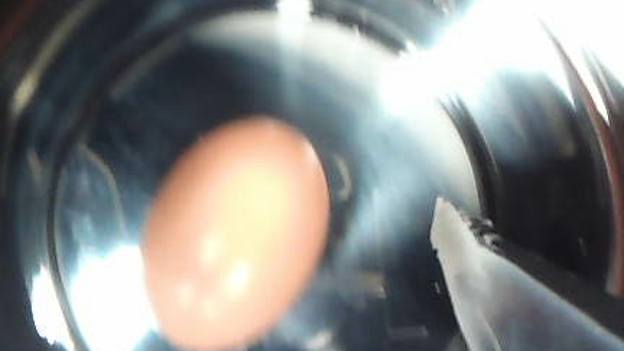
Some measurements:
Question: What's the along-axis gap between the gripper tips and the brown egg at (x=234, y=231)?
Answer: 0.007m

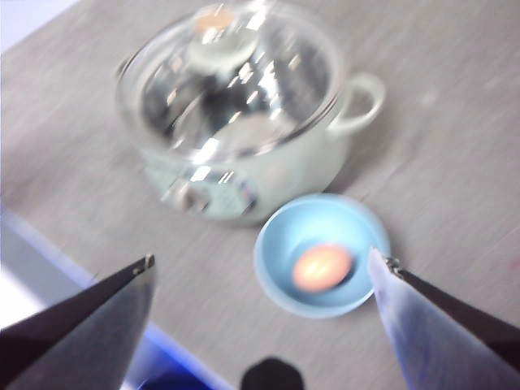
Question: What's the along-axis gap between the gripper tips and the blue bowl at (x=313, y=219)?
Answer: 0.238m

